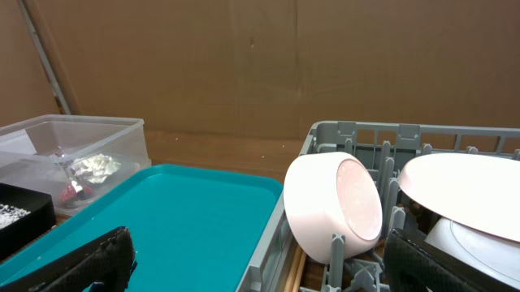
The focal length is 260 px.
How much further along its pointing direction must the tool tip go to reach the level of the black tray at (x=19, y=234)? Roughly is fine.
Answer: About 8 inches
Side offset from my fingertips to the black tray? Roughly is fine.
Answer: Left by 13 inches
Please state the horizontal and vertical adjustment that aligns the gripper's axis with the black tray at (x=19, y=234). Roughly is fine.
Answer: Left by 13 inches, down by 8 inches
